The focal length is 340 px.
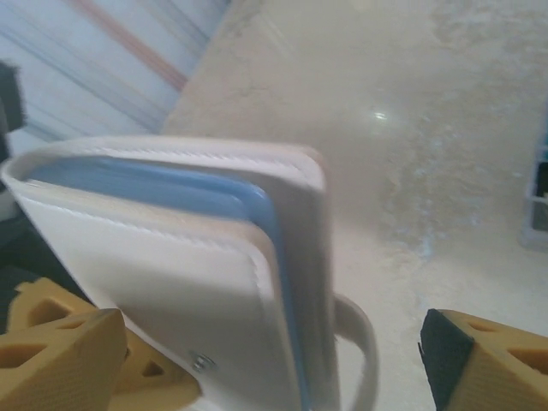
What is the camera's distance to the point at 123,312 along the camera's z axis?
10.0 centimetres

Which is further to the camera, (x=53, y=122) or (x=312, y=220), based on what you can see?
(x=53, y=122)

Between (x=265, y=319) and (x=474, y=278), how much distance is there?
24.2cm

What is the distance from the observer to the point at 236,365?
0.278 feet

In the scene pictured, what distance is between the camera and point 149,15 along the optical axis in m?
0.644

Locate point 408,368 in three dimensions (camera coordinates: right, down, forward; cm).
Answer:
(10.3, 12.5, 25.3)

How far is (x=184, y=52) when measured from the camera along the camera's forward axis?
2.327 feet

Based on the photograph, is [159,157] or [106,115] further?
[106,115]

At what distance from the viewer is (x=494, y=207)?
0.260 metres

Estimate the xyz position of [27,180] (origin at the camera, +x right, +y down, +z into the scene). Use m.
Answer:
(-0.059, -0.006, 0.080)

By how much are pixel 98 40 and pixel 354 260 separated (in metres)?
0.592

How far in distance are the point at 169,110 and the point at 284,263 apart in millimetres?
717

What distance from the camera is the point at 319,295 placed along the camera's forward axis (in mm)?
79

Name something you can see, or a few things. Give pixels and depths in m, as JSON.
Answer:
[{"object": "thin blue card", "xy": [172, 183], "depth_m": 0.072}, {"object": "cream stitched holder", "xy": [215, 274], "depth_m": 0.062}]

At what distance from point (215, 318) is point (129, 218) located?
2.9 centimetres

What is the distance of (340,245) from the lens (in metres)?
0.327

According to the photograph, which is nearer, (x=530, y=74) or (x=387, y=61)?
(x=530, y=74)

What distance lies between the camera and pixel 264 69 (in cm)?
52.2
